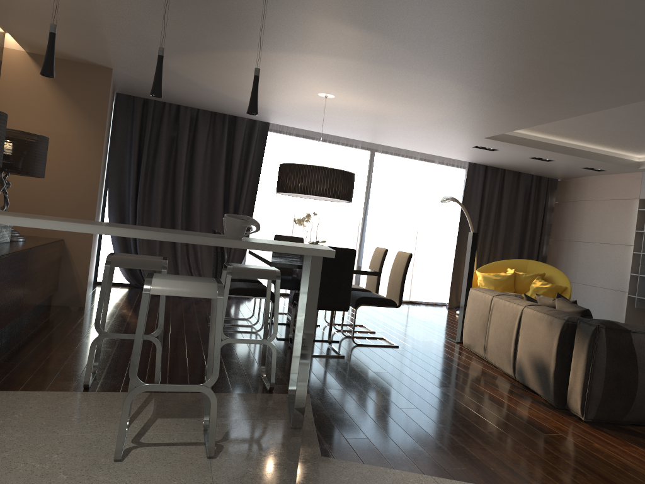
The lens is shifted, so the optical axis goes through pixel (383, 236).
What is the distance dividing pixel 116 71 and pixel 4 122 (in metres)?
2.44

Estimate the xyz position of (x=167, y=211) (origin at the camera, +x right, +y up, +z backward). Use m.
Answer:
(-2.94, 0.34, -7.56)

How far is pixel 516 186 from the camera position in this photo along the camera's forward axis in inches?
392

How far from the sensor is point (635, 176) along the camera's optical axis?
8331 millimetres

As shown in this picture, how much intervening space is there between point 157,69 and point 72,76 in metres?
3.70

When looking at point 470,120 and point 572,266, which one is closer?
point 470,120

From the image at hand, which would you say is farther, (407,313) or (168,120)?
(407,313)

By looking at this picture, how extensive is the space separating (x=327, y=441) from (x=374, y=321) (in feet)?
13.7

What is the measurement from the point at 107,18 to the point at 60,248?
2.52 meters

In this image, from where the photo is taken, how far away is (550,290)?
301 inches

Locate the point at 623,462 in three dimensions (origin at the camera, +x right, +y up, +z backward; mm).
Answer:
(1358, -1279, -3132)

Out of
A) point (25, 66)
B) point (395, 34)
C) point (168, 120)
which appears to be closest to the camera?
point (395, 34)

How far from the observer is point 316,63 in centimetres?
474

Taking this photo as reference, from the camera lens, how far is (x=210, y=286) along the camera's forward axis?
101 inches

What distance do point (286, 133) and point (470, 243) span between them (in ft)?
11.8

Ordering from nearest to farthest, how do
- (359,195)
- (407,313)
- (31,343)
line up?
(31,343) → (407,313) → (359,195)

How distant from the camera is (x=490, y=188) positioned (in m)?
9.75

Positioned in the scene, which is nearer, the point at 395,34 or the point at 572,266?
the point at 395,34

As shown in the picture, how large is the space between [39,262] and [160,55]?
9.74ft

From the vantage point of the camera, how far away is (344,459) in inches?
107

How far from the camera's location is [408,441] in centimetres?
307

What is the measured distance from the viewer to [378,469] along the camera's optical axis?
2644mm

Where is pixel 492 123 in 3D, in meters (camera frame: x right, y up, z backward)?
(1.23, 1.26, -6.22)
